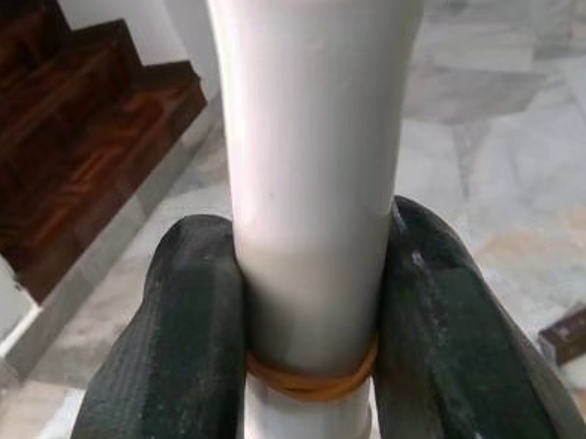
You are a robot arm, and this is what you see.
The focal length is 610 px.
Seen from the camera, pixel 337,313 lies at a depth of eighty millimetres.
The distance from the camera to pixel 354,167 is sixty-nine millimetres.
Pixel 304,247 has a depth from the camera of seventy-four millimetres.
